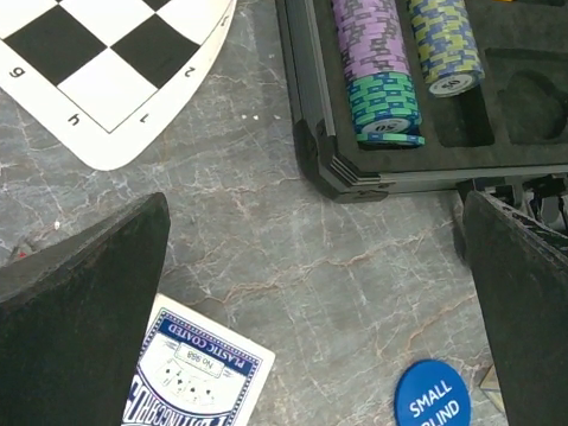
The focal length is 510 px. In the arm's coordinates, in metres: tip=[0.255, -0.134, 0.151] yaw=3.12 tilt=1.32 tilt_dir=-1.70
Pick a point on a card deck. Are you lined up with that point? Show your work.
Card deck: pixel (197, 374)
Spot straight below the gripper: (216, 281)
Offset right in the picture ~ -0.009 m
Offset up in the picture ~ -0.044 m
Picture right, in the arm's axes = (cos(yaw), sin(yaw)) = (cos(3.12), sin(3.12)) = (-1.000, 0.022)
Picture up, in the arm's axes = (-sin(yaw), cos(yaw)) = (-0.022, -1.000)
Move = offset right * picture right + offset up * picture up = -0.009 * (-1.000, 0.022) + (-0.044) * (-0.022, -1.000) = (0.010, 0.044) m
New position = tip + move = (0.255, -0.134) + (0.010, 0.044) = (0.265, -0.090) m
Distance to move = sqrt(0.010**2 + 0.044**2) = 0.045 m
Lined up (within 0.02 m)? 0.045 >= 0.02, so no
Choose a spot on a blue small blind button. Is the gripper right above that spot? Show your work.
Blue small blind button: pixel (431, 396)
Spot straight below the gripper: (216, 281)
Offset right in the picture ~ 0.125 m
Offset up in the picture ~ -0.057 m
Picture right, in the arm's axes = (cos(yaw), sin(yaw)) = (cos(3.12), sin(3.12)) = (-1.000, 0.022)
Picture up, in the arm's axes = (-sin(yaw), cos(yaw)) = (-0.022, -1.000)
Move = offset right * picture right + offset up * picture up = 0.125 * (-1.000, 0.022) + (-0.057) * (-0.022, -1.000) = (-0.124, 0.060) m
New position = tip + move = (0.255, -0.134) + (-0.124, 0.060) = (0.131, -0.074) m
Distance to move = sqrt((-0.124)**2 + 0.060**2) = 0.138 m
Lined up (within 0.02 m)? 0.138 >= 0.02, so no
